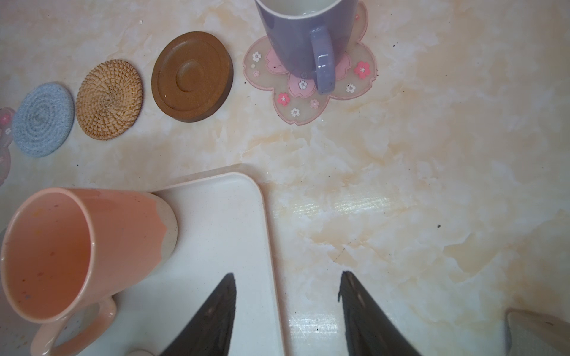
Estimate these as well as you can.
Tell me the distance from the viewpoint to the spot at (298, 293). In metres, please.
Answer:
0.201 metres
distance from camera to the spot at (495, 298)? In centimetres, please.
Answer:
17.3 centimetres
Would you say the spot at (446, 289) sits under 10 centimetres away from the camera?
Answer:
no
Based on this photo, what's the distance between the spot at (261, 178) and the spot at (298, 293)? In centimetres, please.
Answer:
11.8 centimetres
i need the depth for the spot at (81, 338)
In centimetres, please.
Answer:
16.8 centimetres
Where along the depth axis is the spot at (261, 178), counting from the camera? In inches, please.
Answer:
8.9 inches
